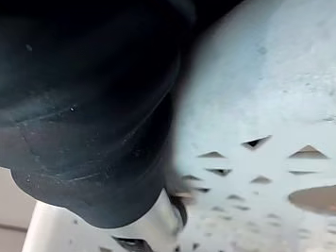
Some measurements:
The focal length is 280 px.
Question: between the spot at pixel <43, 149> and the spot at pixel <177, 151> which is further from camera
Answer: spot at pixel <177, 151>

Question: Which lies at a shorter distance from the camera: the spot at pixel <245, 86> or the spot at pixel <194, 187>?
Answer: spot at pixel <245, 86>

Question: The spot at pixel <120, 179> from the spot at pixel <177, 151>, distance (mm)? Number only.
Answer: 20

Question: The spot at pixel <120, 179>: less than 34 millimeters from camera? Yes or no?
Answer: No.

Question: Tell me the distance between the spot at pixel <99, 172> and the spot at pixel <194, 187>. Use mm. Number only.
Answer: 43

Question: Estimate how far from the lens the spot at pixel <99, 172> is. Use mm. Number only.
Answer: 63

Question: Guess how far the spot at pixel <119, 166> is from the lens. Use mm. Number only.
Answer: 64

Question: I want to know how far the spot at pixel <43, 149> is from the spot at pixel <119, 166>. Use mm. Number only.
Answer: 16

